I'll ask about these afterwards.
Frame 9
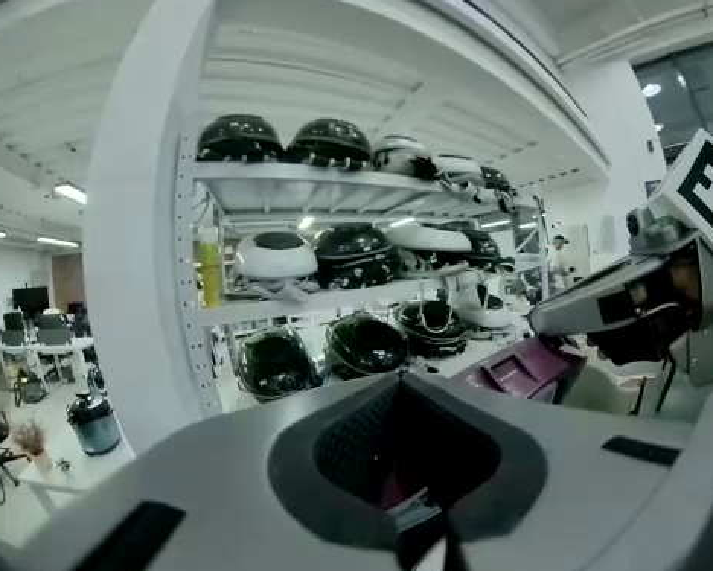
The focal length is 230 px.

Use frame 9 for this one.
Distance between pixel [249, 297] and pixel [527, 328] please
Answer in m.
1.49 m.
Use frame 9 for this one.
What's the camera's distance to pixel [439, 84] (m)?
1.23 m.
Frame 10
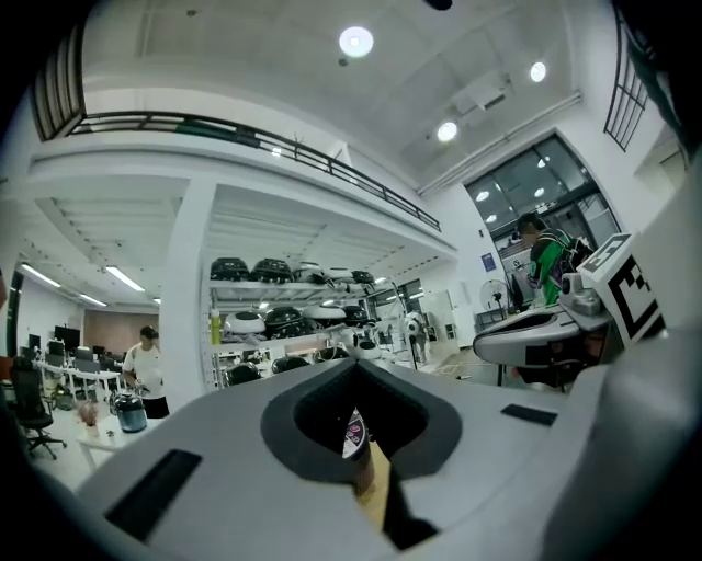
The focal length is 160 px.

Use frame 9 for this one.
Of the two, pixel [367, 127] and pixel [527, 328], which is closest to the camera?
Pixel [527, 328].
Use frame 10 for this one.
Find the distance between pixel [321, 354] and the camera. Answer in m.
1.43 m.
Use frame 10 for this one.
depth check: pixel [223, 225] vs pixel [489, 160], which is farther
Pixel [489, 160].
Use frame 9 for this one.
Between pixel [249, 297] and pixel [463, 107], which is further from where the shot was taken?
Pixel [463, 107].
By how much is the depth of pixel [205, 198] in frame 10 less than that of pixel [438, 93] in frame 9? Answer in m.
0.40 m.
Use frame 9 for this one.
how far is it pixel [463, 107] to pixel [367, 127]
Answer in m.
0.95 m.
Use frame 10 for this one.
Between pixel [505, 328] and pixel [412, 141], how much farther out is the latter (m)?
3.68 m.
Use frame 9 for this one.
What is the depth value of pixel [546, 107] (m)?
1.16 m.
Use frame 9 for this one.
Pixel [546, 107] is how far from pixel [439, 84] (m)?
0.97 m.
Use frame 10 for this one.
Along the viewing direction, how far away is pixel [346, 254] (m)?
3.34 m.
